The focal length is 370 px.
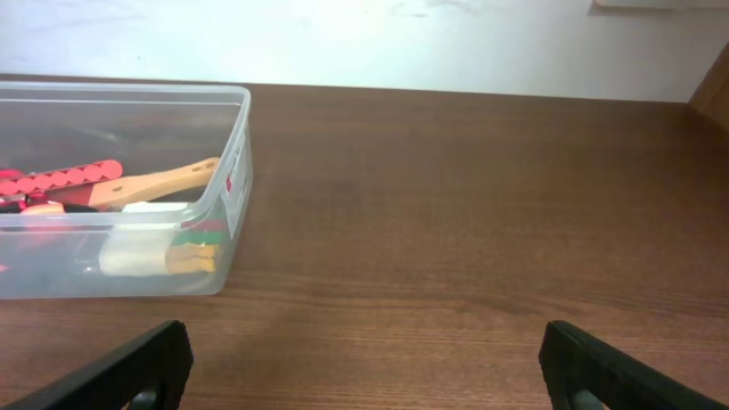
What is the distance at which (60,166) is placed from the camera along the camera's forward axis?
0.37 m

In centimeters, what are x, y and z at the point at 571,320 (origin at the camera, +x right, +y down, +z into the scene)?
(16.7, 9.3, 29.1)

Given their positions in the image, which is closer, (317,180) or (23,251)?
(23,251)

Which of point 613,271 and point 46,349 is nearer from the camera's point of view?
point 46,349

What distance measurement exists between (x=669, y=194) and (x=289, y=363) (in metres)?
0.46

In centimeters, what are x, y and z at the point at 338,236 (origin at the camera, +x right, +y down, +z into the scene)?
(-2.1, 3.1, 34.9)

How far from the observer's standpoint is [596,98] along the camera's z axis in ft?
2.04

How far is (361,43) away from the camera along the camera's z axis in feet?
1.86

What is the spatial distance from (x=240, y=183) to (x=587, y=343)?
0.973 feet

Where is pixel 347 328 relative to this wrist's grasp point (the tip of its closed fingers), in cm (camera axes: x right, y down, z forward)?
(-1.0, 5.9, 18.2)

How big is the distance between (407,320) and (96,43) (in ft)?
2.04

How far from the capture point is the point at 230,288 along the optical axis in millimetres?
298

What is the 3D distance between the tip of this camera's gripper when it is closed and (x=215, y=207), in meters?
0.18

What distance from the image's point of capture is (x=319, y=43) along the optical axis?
1.855 ft

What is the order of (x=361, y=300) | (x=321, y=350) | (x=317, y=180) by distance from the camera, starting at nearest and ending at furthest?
(x=321, y=350) → (x=361, y=300) → (x=317, y=180)

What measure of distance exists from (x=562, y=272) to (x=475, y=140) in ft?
0.74

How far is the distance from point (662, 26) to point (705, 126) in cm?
16.8

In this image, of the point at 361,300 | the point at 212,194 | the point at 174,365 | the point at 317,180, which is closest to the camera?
the point at 174,365

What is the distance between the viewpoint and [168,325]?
89mm

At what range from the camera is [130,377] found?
73 mm

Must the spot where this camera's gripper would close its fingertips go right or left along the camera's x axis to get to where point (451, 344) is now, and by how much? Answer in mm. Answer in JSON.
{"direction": "right", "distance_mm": 67}

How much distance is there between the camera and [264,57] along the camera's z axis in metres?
0.58

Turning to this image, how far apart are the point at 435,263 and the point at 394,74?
0.38 meters

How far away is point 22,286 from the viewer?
27.1 cm

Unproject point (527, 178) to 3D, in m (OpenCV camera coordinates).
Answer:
(0.198, -0.030, 0.438)

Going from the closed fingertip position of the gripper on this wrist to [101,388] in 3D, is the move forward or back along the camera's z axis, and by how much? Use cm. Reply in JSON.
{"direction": "back", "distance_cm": 2.9}
